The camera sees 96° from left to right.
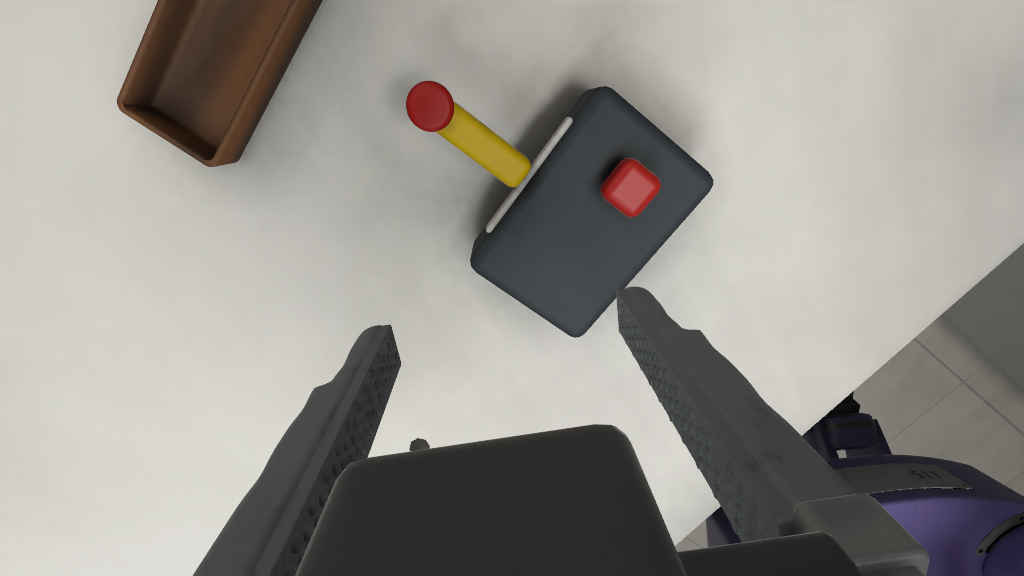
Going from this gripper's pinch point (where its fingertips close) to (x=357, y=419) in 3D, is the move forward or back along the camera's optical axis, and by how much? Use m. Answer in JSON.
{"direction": "back", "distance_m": 0.048}

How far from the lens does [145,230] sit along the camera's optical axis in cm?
31.3

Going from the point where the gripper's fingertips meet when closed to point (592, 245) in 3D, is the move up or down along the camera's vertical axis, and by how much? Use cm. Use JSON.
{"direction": "up", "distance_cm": 4.0}

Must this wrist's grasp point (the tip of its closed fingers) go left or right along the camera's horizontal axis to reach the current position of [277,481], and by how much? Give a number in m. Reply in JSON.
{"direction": "left", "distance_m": 0.046}

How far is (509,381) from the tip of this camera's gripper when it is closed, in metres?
0.20

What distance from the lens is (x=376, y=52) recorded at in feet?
0.91

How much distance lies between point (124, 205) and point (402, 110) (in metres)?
0.20

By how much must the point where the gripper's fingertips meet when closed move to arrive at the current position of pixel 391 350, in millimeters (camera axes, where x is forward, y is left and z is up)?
(-7, 40, -8)

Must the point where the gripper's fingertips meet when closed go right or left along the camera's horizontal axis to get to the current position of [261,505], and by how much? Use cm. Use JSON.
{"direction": "left", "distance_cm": 4.6}

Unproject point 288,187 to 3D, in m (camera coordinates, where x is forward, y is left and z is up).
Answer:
(0.306, 0.148, 0.067)

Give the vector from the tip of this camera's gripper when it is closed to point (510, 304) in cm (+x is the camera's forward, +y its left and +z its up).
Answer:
(17.2, -0.1, 0.2)

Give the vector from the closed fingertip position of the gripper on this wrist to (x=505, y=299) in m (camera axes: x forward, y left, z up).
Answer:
(0.171, 0.003, 0.006)

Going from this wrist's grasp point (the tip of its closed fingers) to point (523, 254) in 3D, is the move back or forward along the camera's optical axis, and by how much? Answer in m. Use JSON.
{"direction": "forward", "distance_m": 0.106}

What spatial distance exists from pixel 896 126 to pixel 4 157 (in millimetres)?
577

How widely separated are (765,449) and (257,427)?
0.39 meters

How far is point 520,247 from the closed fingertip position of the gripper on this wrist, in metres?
0.11

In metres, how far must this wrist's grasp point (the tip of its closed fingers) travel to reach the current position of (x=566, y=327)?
0.13

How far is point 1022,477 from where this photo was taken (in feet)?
5.09

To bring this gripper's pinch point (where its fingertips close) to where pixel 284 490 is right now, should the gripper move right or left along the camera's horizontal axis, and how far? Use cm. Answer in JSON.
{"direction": "left", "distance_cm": 4.3}

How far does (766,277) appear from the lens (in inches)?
13.30
